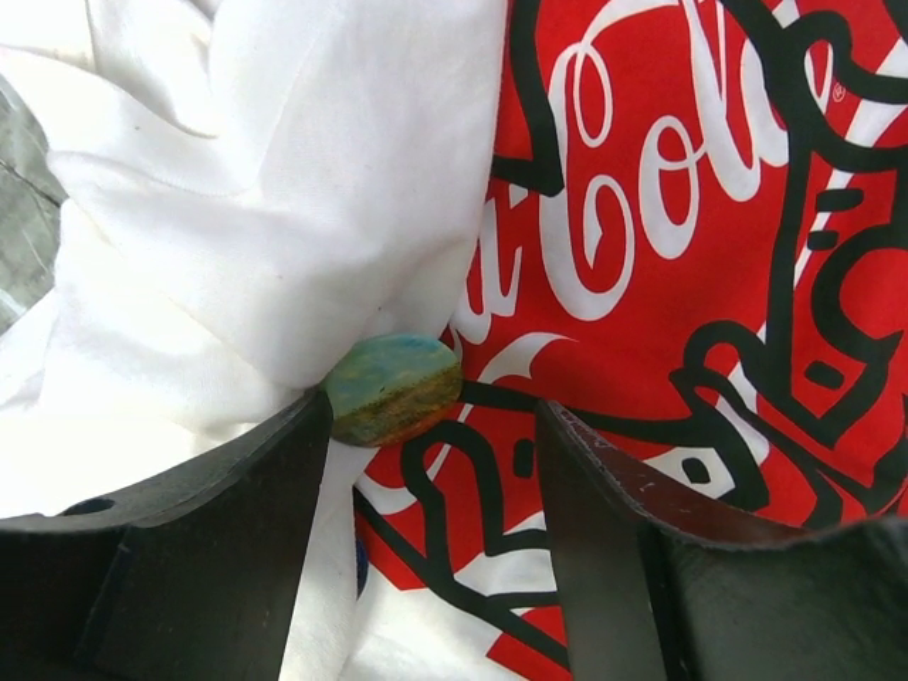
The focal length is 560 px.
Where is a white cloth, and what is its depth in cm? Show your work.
Location: (270, 163)
Endpoints: (58, 258), (470, 258)
Size in pixels = 470 - 58 = 412 px
Actual size ≈ 10.4 cm
Distance from the camera = focal length × actual size / size in pixels = 560 × 10.4 / 412 = 14.1 cm
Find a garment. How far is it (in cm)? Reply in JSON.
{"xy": [688, 270], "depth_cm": 16.5}
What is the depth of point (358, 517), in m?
0.177
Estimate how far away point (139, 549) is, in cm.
6.1
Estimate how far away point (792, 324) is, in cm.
16.6
